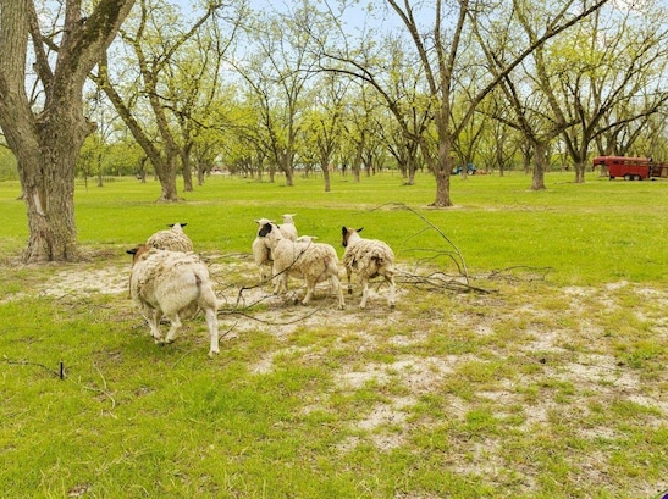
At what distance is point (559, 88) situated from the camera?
33.7 m

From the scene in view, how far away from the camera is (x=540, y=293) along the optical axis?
26.4ft

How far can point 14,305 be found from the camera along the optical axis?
25.7 ft

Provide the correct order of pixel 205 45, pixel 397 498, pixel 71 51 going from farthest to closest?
pixel 205 45 → pixel 71 51 → pixel 397 498

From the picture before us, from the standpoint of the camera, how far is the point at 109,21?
33.6ft

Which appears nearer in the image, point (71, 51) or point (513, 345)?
point (513, 345)

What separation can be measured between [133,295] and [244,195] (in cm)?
2983

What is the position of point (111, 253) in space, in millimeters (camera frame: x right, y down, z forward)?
(-6462, 110, 12573)

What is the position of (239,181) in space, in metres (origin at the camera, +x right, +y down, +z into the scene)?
(-15.73, -11.36, 73.12)

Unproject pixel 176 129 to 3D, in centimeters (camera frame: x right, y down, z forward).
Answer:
(-1383, -1047, 3831)

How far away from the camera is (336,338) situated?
6199 millimetres

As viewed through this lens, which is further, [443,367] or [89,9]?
[89,9]

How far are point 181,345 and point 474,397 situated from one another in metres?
3.78

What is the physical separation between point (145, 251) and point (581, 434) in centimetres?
565

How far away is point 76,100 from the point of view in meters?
10.6

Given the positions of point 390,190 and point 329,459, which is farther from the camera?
point 390,190

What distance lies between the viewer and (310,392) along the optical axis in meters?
4.66

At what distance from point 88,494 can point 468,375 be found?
3.79 m

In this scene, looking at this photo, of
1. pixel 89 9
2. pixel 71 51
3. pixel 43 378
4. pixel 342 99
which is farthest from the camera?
pixel 342 99

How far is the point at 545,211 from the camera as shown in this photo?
19.4 m

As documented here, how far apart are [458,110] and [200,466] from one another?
5388 cm

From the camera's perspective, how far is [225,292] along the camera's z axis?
8.55 meters

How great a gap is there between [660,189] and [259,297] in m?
33.5
